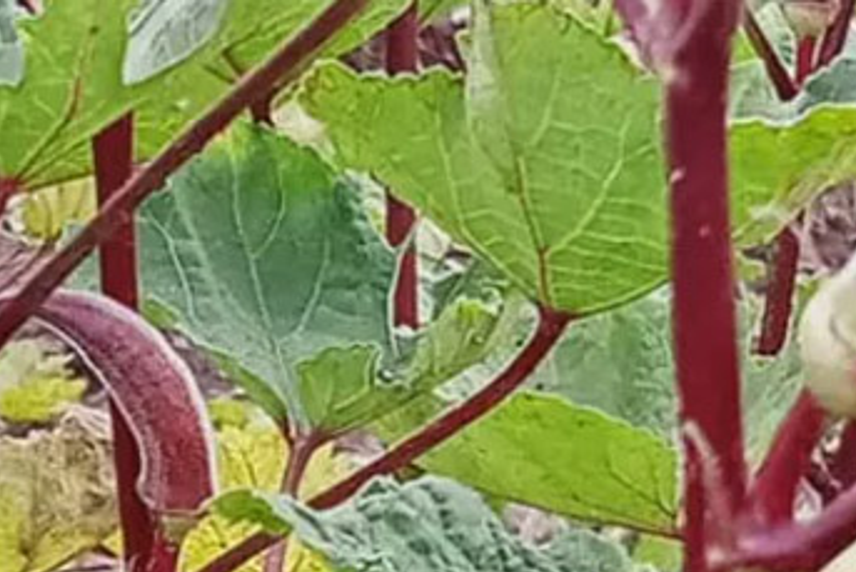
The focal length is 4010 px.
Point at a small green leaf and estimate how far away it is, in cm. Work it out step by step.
Location: (270, 293)
Edges: (200, 156), (363, 420)
Size in pixels = sqrt((363 - 200)**2 + (420 - 156)**2) = 310 px
Physical size ~ 8.6 cm
Depth = focal length * physical size / size in pixels = 4010 * 8.6 / 310 = 111.2 cm
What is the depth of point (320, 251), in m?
1.11
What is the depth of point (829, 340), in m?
0.70
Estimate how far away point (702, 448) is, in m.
0.70
